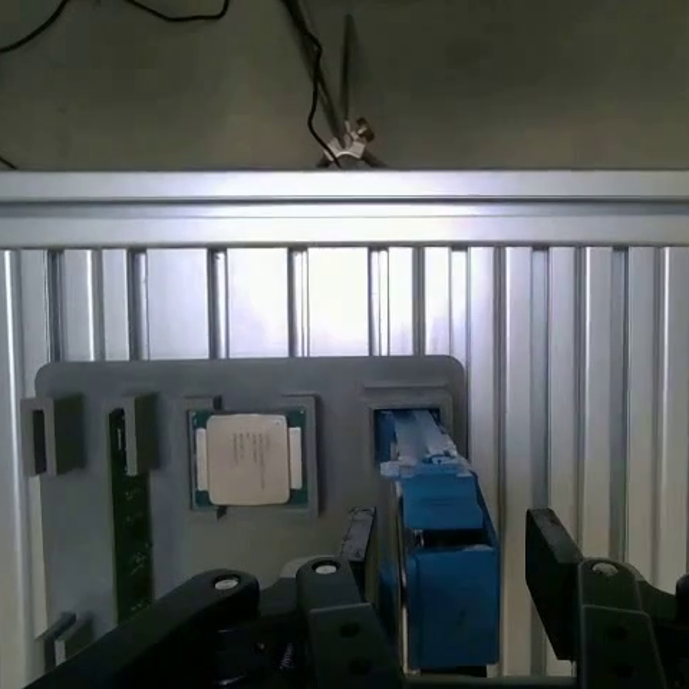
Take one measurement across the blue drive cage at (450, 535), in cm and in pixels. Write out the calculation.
Real span ≈ 2.0 cm
Endpoints: (403, 542), (492, 529)
Span in the image = √((492 - 403)² + (542 - 529)²) = 90 px
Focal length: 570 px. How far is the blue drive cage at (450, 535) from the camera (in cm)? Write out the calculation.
Depth = focal length × real span / span in the image = 570 × 2.0 / 90 = 12.7 cm
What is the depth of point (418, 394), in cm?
25.0
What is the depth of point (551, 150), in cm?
110.1
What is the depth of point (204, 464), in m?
0.258
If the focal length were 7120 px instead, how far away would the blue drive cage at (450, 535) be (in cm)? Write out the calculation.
Depth = focal length × real span / span in the image = 7120 × 2.0 / 90 = 158.2 cm
